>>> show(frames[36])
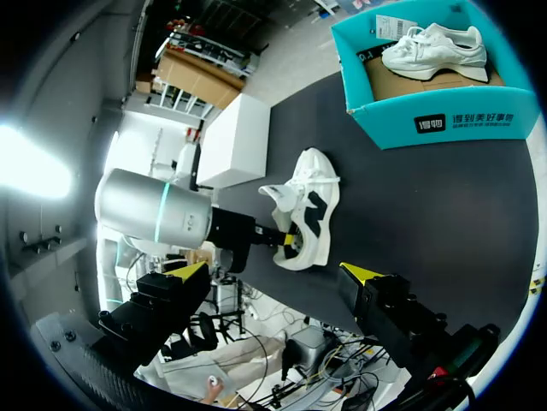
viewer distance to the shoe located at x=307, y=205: 37.1 cm.
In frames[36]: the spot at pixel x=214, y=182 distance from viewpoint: 76.4 cm.
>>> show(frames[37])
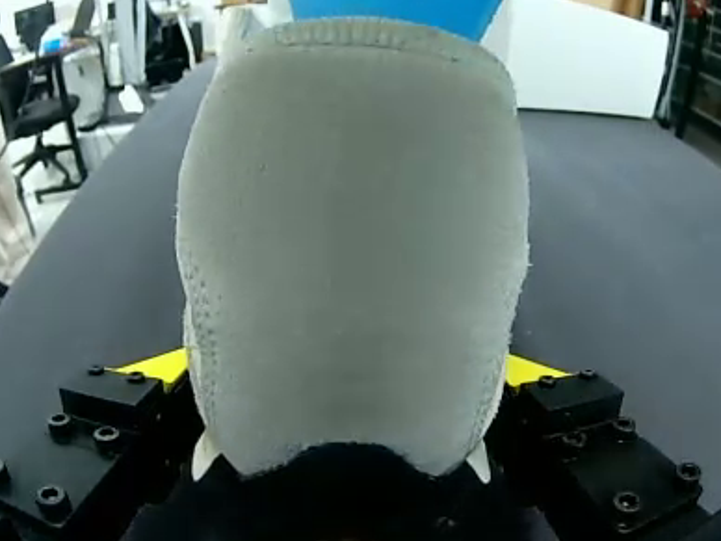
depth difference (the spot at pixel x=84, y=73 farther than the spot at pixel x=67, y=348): 165.2 cm.
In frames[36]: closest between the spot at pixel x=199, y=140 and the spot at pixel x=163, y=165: The spot at pixel x=163, y=165.
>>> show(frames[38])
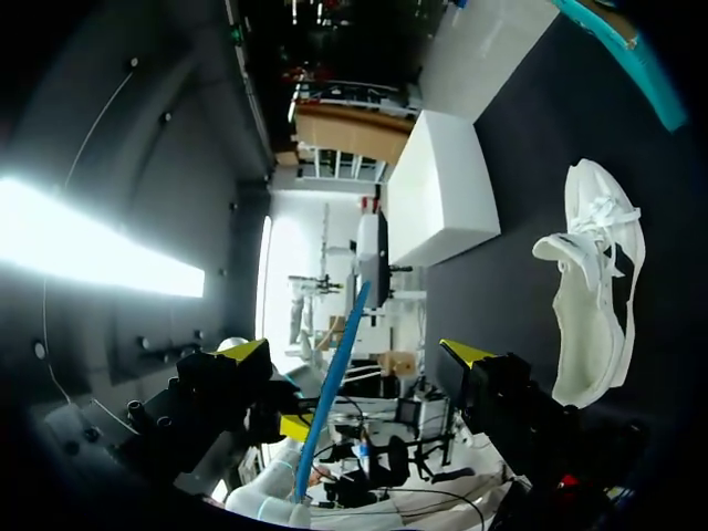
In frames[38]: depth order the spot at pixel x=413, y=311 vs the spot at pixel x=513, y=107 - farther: The spot at pixel x=413, y=311.
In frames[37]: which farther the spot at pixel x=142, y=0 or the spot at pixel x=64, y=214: The spot at pixel x=142, y=0.
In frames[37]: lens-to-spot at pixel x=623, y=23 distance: 34.6 cm.
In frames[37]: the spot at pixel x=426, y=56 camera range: 4.9 cm.
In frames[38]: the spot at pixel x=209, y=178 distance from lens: 336.9 cm.
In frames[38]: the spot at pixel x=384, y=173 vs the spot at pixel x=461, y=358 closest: The spot at pixel x=461, y=358.
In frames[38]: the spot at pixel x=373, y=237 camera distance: 169.9 cm.
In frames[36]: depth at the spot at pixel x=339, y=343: 84.4 cm.
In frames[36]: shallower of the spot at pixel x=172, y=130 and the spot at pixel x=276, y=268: The spot at pixel x=276, y=268.
